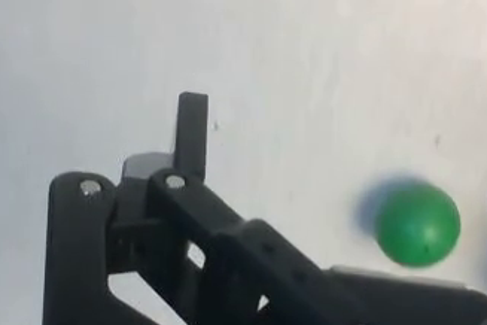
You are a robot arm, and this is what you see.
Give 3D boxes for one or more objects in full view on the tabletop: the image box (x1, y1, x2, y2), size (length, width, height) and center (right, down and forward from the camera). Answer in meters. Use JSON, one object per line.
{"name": "green ball", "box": [375, 183, 460, 268], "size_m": [0.040, 0.032, 0.040], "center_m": [0.089, 0.028, 0.472]}

